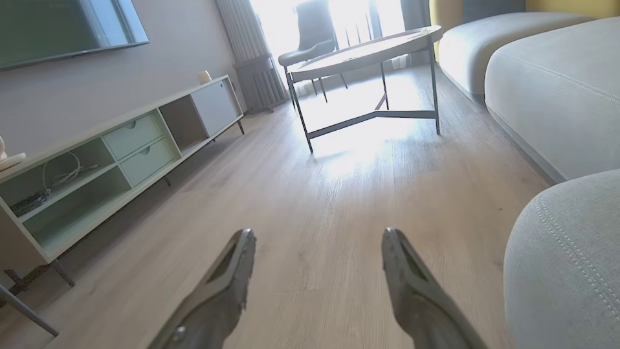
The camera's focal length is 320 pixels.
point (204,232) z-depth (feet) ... 4.4
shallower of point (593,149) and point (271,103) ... point (593,149)
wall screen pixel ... (31,5)
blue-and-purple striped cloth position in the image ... can't see any blue-and-purple striped cloth
